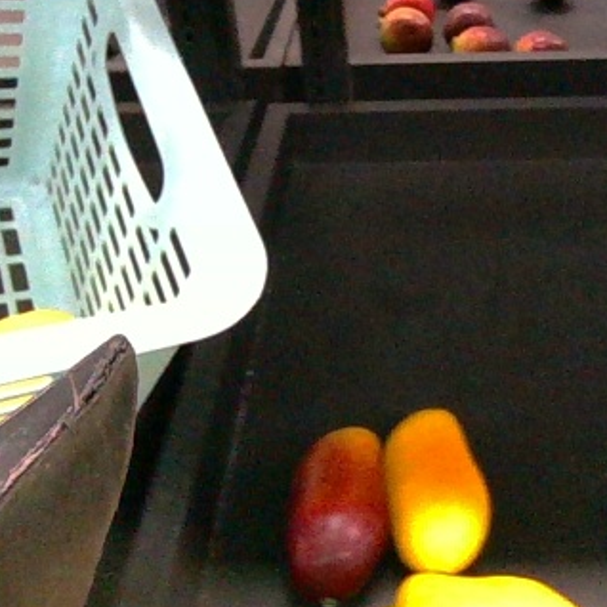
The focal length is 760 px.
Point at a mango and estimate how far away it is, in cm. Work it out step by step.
Location: (436, 487)
Edges: (387, 500), (485, 483)
Apparent size = √((485 − 387)² + (500 − 483)²) = 99 px
Real size ≈ 6.6 cm
Depth = focal length × real size ÷ apparent size = 760 × 6.6 ÷ 99 = 50.7 cm
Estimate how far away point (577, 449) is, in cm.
57.3
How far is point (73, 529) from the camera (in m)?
0.083
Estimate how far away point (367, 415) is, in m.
0.599
